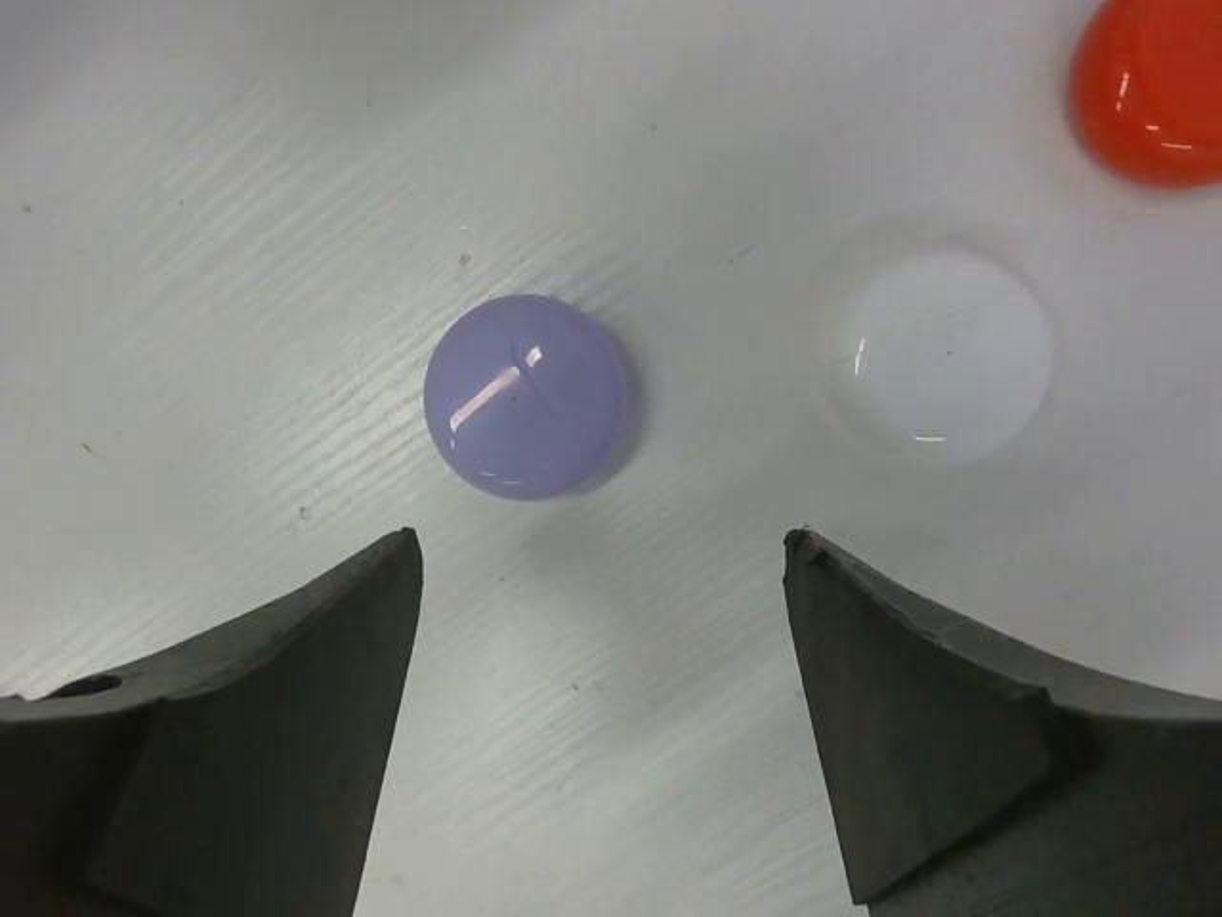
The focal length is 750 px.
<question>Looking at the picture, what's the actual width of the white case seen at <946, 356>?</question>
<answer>4.4 cm</answer>
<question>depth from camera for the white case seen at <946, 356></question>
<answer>15.9 cm</answer>
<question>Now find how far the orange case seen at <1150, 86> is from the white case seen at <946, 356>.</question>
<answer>6.8 cm</answer>
